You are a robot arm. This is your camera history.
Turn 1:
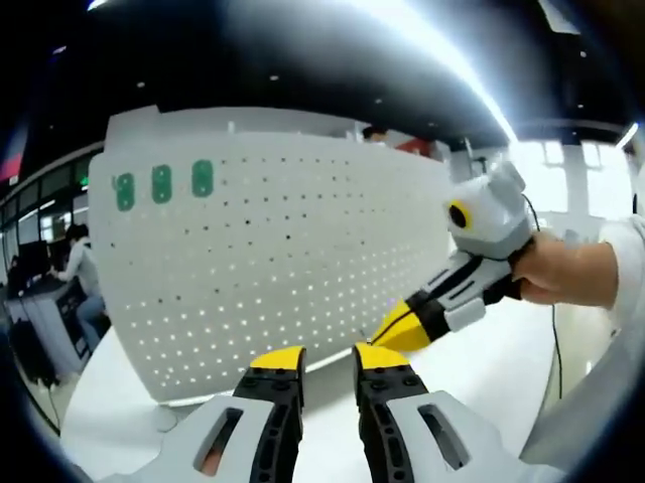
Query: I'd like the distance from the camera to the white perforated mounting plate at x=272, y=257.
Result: 0.269 m
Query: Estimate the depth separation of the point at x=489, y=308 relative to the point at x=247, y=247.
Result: 0.165 m
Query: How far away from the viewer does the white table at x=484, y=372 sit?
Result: 0.230 m
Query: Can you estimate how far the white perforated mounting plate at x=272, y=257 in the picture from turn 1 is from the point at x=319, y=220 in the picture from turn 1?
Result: 0.083 m
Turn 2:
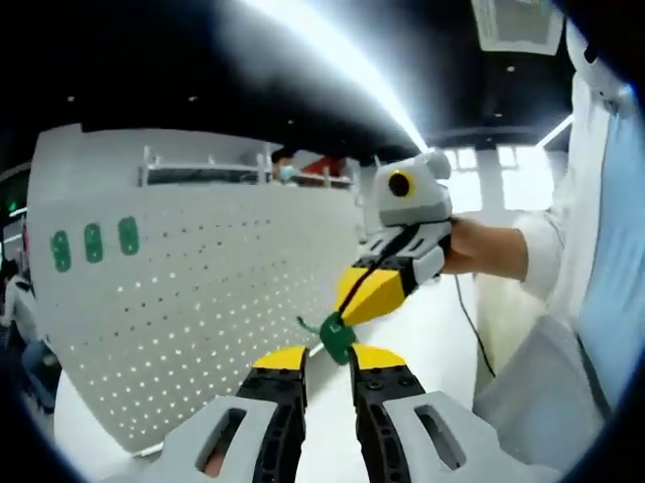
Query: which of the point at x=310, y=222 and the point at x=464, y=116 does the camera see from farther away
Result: The point at x=464, y=116
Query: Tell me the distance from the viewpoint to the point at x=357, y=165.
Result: 5.500 m
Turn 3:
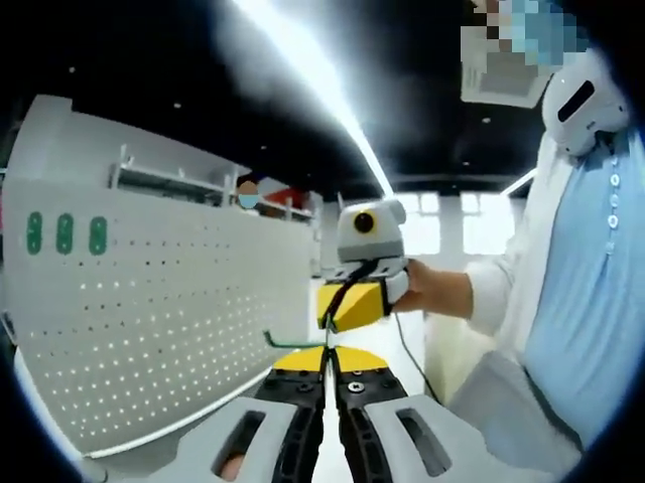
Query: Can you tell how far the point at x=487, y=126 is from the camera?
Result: 2.039 m
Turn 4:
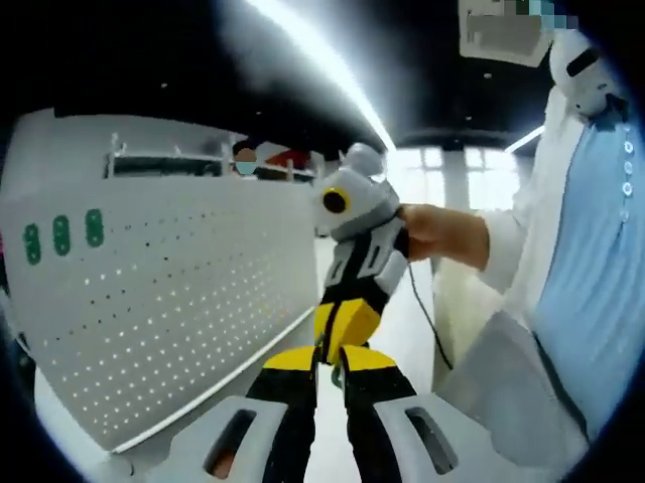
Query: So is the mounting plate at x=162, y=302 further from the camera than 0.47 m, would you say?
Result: No
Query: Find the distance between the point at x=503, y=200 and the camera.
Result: 3.662 m
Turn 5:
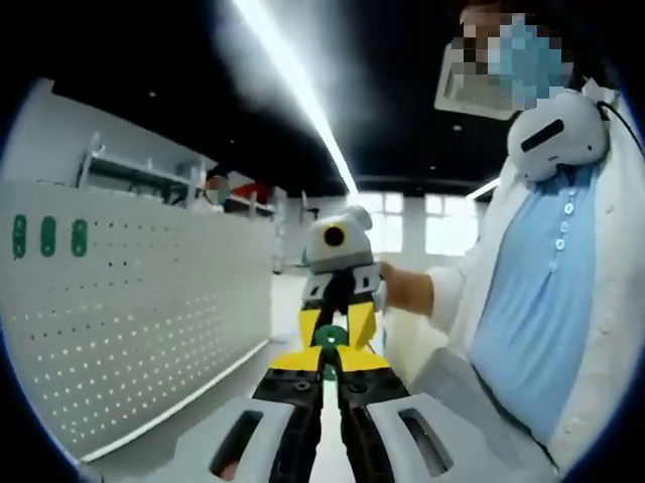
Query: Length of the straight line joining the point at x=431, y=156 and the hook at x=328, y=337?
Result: 4.069 m
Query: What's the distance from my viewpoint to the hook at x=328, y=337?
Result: 0.139 m
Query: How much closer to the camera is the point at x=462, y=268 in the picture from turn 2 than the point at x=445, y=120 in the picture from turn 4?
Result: 2.952 m
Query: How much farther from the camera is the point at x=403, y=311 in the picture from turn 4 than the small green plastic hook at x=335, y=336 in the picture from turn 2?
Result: 0.442 m
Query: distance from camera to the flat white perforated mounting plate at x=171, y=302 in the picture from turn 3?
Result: 0.244 m
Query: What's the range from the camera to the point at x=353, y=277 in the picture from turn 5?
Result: 0.234 m
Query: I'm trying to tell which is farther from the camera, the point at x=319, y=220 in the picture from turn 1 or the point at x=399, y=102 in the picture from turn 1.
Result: The point at x=399, y=102 in the picture from turn 1
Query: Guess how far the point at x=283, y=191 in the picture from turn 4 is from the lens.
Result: 0.493 m
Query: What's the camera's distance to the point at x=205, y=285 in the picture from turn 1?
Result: 0.226 m
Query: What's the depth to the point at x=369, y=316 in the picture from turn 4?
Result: 0.142 m
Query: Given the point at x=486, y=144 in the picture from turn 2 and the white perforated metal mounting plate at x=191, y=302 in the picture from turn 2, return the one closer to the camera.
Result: The white perforated metal mounting plate at x=191, y=302 in the picture from turn 2
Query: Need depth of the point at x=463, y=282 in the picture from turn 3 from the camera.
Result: 0.255 m
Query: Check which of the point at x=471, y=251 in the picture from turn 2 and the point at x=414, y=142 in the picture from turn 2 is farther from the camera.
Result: The point at x=414, y=142 in the picture from turn 2
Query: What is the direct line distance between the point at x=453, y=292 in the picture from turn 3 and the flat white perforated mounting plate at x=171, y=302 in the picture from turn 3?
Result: 0.397 m
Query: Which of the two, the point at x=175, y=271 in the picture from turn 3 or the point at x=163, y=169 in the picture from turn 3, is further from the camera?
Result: The point at x=163, y=169 in the picture from turn 3
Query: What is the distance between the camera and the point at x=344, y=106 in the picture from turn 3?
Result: 2.066 m
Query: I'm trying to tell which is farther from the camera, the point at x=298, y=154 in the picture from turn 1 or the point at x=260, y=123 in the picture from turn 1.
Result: The point at x=260, y=123 in the picture from turn 1
